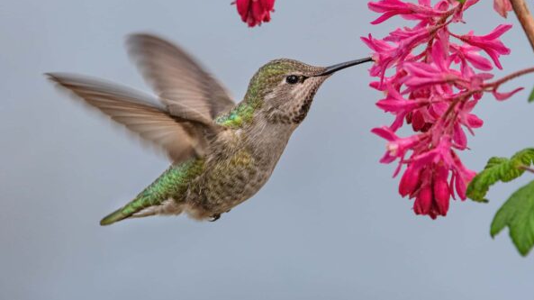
> How long is the hummingbird at pixel (203, 126) please?
0.104 m.
> What's the depth to the hummingbird at pixel (203, 126)?
0.385 m.
